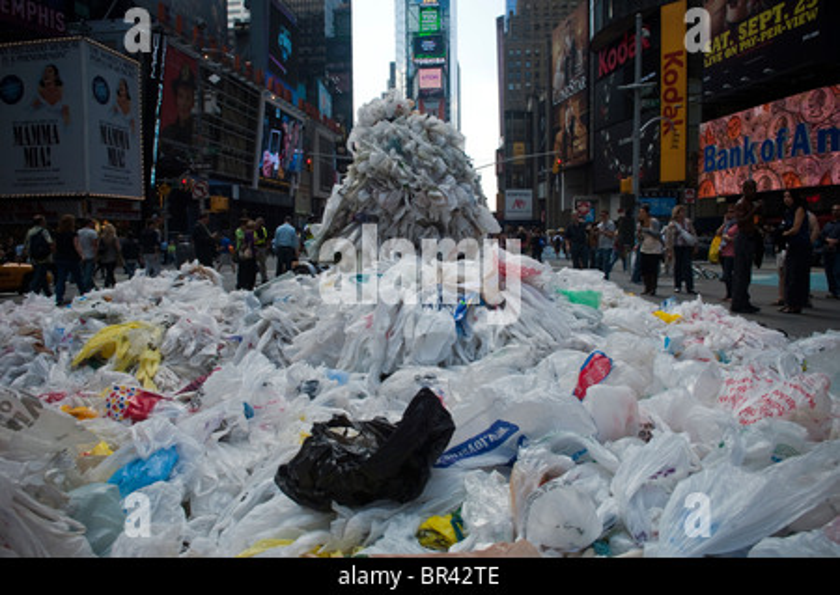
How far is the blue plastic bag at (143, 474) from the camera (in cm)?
239.3
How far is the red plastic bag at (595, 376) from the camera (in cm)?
289.1
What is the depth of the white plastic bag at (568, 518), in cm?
175.9
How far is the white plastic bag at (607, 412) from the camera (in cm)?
243.6
